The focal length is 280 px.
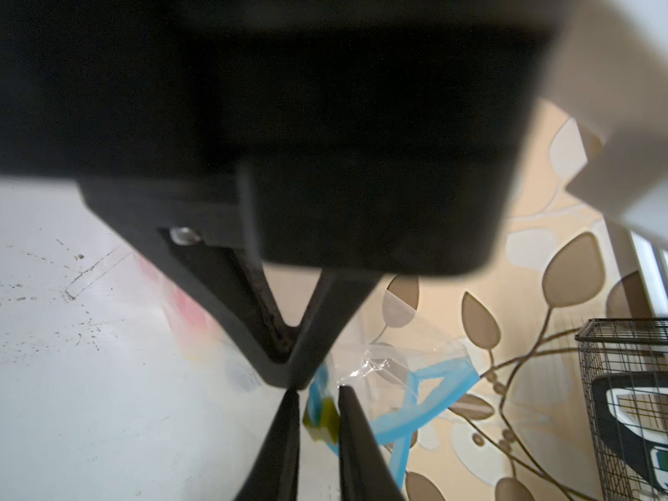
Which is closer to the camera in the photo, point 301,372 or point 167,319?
point 301,372

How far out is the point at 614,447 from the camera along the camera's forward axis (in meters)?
0.258

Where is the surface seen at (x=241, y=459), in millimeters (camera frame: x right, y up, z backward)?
(-114, -238, -343)

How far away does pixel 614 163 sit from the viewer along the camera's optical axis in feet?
0.195

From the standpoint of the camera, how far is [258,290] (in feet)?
0.295

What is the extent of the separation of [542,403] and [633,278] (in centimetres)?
19.1

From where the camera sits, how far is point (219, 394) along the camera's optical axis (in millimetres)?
336

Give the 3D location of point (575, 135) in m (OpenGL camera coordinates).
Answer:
(0.333, 0.151, -0.408)

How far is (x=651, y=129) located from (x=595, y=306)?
0.444 meters

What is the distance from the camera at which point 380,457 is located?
0.221 ft

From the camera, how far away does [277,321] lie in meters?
0.096

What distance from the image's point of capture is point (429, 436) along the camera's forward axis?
0.509m

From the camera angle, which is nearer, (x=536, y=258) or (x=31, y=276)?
(x=31, y=276)

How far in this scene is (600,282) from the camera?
1.261ft

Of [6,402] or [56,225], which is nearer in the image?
[6,402]

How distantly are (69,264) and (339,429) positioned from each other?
0.302 m

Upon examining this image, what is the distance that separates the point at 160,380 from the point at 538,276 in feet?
1.657

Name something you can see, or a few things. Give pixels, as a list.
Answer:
- zipper [420, 412]
